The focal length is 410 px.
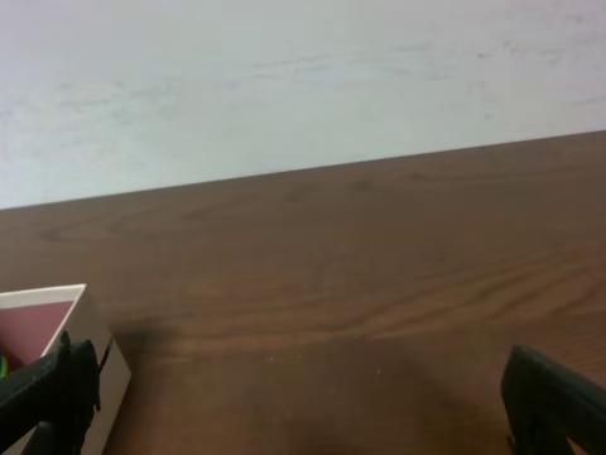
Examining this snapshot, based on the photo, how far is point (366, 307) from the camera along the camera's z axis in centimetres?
35.5

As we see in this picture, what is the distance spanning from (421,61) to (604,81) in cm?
26.7

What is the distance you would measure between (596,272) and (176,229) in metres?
0.45

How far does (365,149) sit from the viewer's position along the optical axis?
61.4 cm

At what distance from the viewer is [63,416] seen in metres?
0.08

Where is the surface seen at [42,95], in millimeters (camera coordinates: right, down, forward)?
(-357, -181, 551)

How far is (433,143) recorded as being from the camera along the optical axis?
61.3cm

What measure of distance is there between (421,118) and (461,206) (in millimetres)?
177

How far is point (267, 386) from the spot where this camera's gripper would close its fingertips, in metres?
0.22

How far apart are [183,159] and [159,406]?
1.307 feet

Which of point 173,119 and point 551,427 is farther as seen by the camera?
point 173,119

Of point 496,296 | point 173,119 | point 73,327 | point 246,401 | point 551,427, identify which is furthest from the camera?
point 173,119

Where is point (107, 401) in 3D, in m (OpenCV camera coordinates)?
(-0.134, 0.119, 0.279)

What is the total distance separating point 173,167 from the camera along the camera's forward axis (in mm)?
616

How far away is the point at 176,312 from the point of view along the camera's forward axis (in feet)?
1.24

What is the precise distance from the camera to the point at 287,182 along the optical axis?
59.6 centimetres

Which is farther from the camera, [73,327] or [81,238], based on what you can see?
[81,238]

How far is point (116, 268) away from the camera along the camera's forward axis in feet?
1.49

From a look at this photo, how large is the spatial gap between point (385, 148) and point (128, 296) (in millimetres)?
409

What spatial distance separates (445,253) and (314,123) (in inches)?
11.10

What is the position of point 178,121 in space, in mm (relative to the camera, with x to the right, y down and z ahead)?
(-177, -150, 580)

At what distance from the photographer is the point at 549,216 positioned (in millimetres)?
438

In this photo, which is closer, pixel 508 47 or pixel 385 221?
pixel 385 221

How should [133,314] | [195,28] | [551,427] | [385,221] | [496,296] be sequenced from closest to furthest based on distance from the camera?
[551,427], [496,296], [133,314], [385,221], [195,28]

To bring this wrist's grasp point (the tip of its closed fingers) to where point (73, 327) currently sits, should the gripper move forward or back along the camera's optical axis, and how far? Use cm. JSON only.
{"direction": "forward", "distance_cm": 15.4}

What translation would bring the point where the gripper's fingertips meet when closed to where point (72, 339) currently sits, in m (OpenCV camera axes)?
(-0.139, 0.033, 0.151)

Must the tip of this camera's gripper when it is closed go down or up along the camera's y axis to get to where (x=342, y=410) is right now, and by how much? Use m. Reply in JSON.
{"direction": "down", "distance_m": 0.088}
